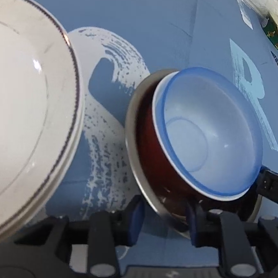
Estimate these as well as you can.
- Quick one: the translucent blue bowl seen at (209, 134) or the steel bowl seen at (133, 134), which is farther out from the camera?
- the translucent blue bowl
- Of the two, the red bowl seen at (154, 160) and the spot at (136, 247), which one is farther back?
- the spot at (136, 247)
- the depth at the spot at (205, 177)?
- 0.180 metres
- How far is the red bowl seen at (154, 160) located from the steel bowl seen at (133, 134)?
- 0.021 metres
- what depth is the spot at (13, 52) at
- 0.150 metres
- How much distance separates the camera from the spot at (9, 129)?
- 0.142 metres
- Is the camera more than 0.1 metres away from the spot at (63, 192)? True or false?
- true
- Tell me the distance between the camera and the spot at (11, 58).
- 0.149 metres
